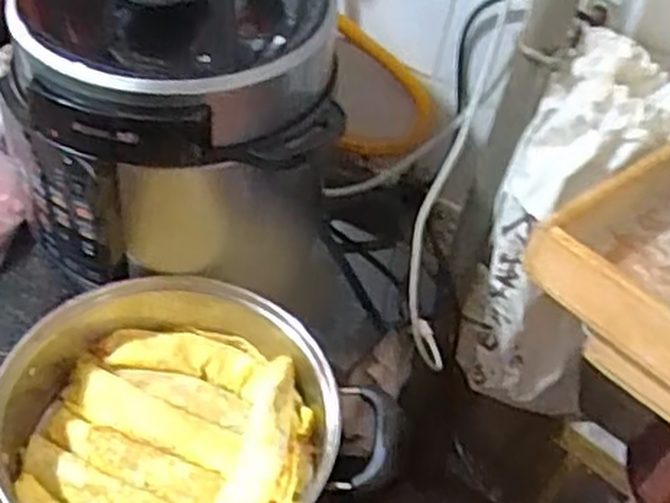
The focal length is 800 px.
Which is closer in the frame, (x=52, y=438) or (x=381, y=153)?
(x=52, y=438)

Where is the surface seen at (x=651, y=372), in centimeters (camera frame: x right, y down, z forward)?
(17.5, 6.8, 46.4)

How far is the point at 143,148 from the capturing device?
0.547m

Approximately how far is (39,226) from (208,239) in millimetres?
185

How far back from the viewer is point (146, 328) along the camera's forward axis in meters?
0.689

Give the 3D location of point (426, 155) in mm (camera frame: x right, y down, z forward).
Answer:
(86, -92, 791)

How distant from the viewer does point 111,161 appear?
1.835 ft

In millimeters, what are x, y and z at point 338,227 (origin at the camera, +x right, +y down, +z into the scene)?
(2, -28, 946)

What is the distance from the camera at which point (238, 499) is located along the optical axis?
0.572 metres

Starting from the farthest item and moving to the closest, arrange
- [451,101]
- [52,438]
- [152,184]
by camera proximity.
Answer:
[451,101] → [152,184] → [52,438]

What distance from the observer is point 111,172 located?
0.567m

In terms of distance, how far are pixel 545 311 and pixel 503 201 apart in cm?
11.2

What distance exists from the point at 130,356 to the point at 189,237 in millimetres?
163

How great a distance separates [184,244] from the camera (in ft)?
2.572

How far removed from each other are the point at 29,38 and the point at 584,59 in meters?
0.414

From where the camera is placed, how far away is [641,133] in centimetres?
61.0

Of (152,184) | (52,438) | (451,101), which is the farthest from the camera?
(451,101)

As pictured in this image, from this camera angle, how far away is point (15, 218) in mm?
758

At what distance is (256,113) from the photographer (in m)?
0.590

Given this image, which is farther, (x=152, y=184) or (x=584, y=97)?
(x=152, y=184)

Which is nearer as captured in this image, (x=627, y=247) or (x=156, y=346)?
(x=627, y=247)

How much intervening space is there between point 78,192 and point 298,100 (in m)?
0.183

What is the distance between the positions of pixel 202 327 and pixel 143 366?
0.061m
